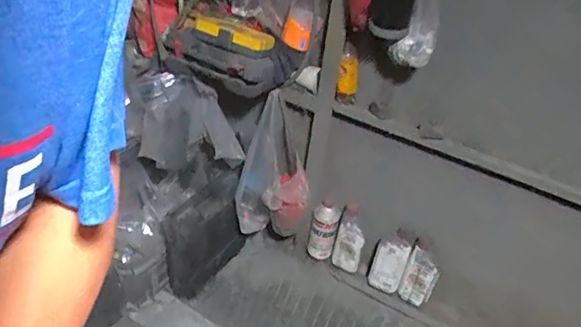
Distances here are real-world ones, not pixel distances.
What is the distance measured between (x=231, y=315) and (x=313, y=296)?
0.242m

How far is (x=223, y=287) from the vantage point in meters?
1.455

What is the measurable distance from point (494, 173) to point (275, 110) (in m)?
0.578

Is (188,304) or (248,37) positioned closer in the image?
(248,37)

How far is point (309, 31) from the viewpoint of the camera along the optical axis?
3.979ft

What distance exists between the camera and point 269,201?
127.5 cm

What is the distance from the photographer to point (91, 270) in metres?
0.338

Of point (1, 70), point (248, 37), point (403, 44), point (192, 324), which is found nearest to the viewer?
point (1, 70)

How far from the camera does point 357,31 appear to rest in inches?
45.10

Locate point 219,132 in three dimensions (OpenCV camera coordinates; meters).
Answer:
(-0.197, -0.087, 1.367)

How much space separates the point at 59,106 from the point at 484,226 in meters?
1.214

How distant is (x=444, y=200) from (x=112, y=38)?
1154mm

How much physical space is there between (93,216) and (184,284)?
111.5 cm

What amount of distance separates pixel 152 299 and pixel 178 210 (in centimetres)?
25.5

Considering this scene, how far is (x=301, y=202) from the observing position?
4.396ft

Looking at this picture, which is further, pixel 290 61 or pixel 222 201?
pixel 222 201

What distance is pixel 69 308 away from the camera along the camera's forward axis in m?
0.324

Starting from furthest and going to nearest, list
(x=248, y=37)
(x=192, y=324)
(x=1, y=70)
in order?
(x=192, y=324), (x=248, y=37), (x=1, y=70)

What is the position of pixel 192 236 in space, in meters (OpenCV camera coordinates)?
(-0.268, 0.198, 1.342)

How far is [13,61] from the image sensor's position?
0.203 m

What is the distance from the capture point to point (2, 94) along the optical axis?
0.207 meters

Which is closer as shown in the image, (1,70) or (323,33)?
(1,70)

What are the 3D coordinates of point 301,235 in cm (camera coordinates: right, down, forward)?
(3.5, 22.2, 152.5)
